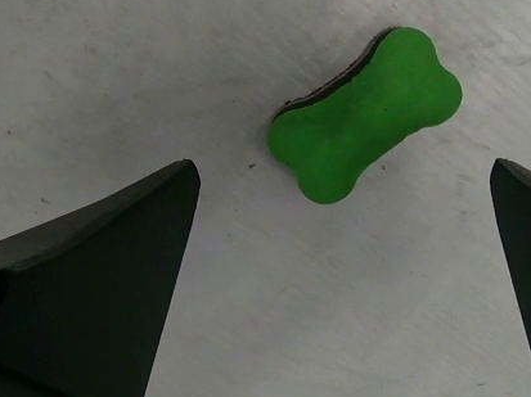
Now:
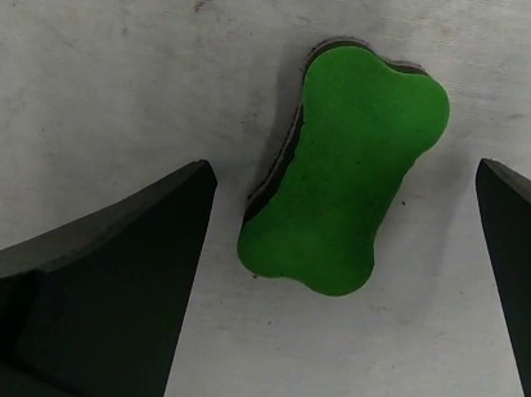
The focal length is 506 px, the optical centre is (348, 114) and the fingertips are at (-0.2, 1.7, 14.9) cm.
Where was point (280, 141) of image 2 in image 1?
[334, 75]
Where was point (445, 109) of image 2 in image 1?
[456, 104]
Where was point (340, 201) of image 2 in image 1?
[358, 130]
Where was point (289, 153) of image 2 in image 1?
[341, 82]
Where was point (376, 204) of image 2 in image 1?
[378, 146]
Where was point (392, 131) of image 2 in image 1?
[418, 100]
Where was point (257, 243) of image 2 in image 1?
[287, 129]
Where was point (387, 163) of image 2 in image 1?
[403, 120]
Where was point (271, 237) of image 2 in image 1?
[299, 130]
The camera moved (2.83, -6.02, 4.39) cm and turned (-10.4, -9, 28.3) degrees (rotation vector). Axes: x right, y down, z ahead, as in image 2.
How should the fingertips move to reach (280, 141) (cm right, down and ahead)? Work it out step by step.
In image 1: (334, 75)
Lens distortion: small
Without the rotation = (334, 75) rotated by (10.4, 9, -28.3) degrees = (371, -24)
Shift in y = -24 − 141 = -165 px
Pixels from centre = -24 − 114 = -138 px
Depth = (focal length × move down − pixels from centre × move ahead) / shift = (506 × (-6.02) − (-138) × 4.39) / (-165) = (-3046.12 − (-605.82)) / (-165) = -2440.3 / (-165) = 14.8 cm
Right of the camera = (x − centre x) × depth / focal length = (280 − 348) × 14.8 / 506 = -2.0 cm
Down from the camera = (y − centre y) × depth / focal length = (141 − 114) × 14.8 / 506 = 0.8 cm
From the fingertips = (right, down, depth) − fingertips = (-2.0, 0.8, 14.8) − (-0.2, 1.7, 14.9) = (-1.8, -0.9, -0.1) cm
Would the fingertips close on that exact spot? maybe
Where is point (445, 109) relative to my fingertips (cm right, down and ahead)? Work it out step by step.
In image 1: (456, 104)
Lens distortion: small
Without the rotation = (456, 104) rotated by (10.4, 9, -28.3) degrees = (501, -63)
Shift in y = -63 − 109 = -172 px
Pixels from centre = -63 − 114 = -177 px
Depth = (focal length × move down − pixels from centre × move ahead) / shift = (506 × (-6.02) − (-177) × 4.39) / (-172) = (-3046.12 − (-777.03)) / (-172) = -2269.09 / (-172) = 13.2 cm
Right of the camera = (x − centre x) × depth / focal length = (445 − 348) × 13.2 / 506 = 2.5 cm
Down from the camera = (y − centre y) × depth / focal length = (109 − 114) × 13.2 / 506 = -0.1 cm
From the fingertips = (right, down, depth) − fingertips = (2.5, -0.1, 13.2) − (-0.2, 1.7, 14.9) = (2.7, -1.8, -1.7) cm
Would the fingertips close on that exact spot? no
